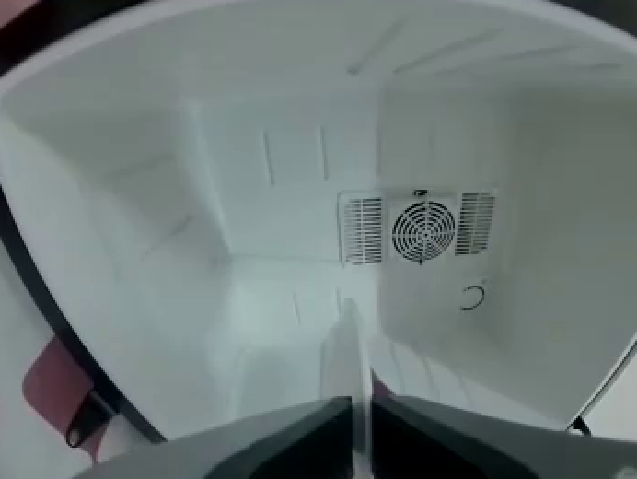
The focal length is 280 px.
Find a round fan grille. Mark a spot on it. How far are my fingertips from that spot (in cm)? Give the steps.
Where the fingertips would meet: pixel (368, 393), depth ~ 11.0 cm
Round fan grille: pixel (418, 229), depth ~ 35.2 cm
Forward = object depth - fingertip depth = 35.2 - 11.0 = 24.2 cm
Right of the fingertips ~ 8.2 cm
Down from the fingertips ~ -10.1 cm
Straight-line distance = sqrt(forward**2 + right**2 + down**2) = sqrt(24.2**2 + 8.2**2 + (-10.1)**2) = 27.5 cm
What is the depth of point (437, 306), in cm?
42.8
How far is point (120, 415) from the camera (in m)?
0.19
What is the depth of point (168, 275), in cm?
22.5
